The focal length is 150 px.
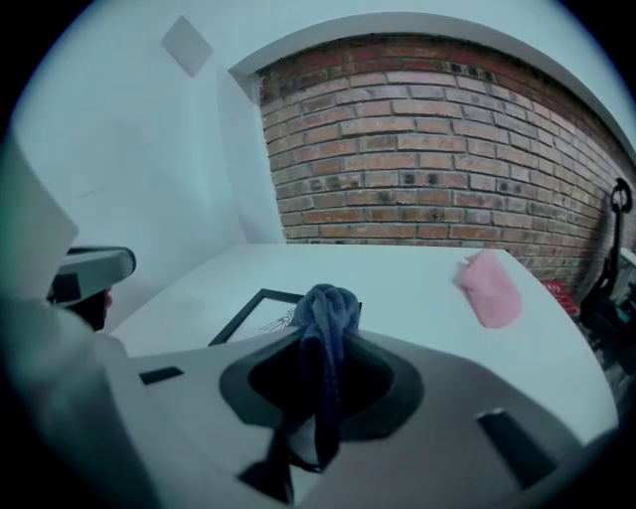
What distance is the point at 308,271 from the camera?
0.893 feet

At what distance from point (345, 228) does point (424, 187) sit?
0.314 metres

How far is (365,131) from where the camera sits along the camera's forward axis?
0.394m

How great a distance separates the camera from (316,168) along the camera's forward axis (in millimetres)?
497

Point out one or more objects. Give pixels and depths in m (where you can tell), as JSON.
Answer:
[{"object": "pink cloth", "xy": [490, 288]}, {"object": "dark blue cloth", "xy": [325, 316], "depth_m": 0.102}]

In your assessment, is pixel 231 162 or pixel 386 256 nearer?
pixel 386 256

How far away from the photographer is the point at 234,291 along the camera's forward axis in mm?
244

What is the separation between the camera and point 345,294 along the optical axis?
0.118 metres

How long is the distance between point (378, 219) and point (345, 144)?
0.282m

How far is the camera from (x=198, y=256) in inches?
16.21

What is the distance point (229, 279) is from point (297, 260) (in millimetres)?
153

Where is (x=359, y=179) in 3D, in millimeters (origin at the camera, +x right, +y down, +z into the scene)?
(130, -257, 470)

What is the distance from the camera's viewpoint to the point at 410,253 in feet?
0.927

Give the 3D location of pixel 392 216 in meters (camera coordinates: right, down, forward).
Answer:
(0.248, -0.135, 0.487)

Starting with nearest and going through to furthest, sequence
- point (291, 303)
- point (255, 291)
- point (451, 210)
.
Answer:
point (291, 303) < point (255, 291) < point (451, 210)

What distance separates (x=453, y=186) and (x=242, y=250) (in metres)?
0.714

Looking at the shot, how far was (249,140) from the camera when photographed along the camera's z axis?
17.66 inches

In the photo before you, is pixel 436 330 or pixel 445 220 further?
pixel 445 220
